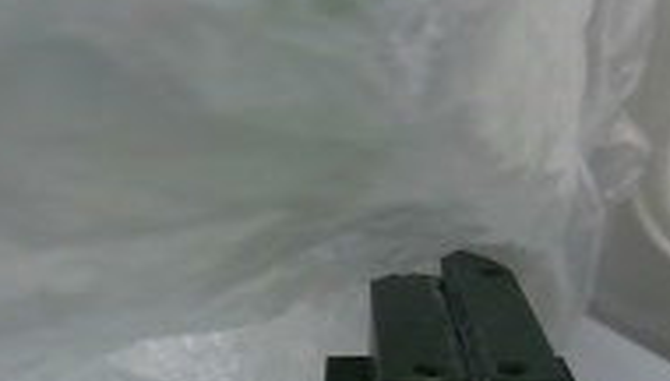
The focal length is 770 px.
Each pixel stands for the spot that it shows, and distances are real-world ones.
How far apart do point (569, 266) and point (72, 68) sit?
0.304 feet

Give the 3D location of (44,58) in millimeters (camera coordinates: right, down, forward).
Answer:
(-51, -23, 139)

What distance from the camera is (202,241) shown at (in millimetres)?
145

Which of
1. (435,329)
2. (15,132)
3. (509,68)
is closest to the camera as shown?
(435,329)

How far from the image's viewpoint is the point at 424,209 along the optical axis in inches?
5.02

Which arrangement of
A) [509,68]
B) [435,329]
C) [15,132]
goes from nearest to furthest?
[435,329], [509,68], [15,132]

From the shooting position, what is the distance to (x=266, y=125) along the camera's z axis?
0.449ft

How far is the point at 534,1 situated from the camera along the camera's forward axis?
117 mm

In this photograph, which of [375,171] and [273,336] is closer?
[375,171]

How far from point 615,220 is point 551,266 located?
14 millimetres

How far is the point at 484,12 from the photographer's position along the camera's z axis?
0.12 meters

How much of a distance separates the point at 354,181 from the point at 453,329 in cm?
4.7

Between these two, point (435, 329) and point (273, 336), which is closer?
point (435, 329)

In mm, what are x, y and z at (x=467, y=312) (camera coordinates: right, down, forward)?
(16, 15, 92)

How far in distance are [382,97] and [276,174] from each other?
0.082ft

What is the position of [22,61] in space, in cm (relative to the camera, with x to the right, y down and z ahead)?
(-5.5, -2.2, 13.9)

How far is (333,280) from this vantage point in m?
0.14

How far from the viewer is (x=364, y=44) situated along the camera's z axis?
0.13m

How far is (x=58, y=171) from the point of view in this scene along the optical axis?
14.3 centimetres

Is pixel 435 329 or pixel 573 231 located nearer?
pixel 435 329

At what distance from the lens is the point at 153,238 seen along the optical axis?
14.7 centimetres

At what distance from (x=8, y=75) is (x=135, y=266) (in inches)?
1.59
